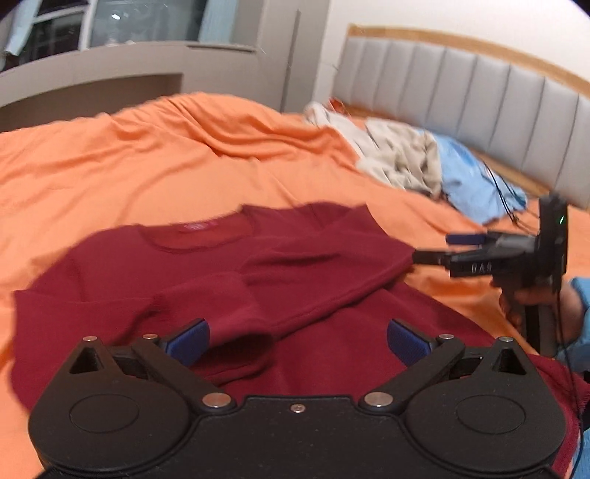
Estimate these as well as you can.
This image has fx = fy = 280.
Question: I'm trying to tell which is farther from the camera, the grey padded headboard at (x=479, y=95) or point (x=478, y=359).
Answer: the grey padded headboard at (x=479, y=95)

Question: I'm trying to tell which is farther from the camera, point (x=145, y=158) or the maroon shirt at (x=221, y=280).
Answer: point (x=145, y=158)

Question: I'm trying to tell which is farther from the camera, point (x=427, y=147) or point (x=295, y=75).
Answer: point (x=295, y=75)

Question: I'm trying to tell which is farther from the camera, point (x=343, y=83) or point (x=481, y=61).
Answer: point (x=343, y=83)

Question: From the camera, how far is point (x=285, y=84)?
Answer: roughly 173.5 centimeters

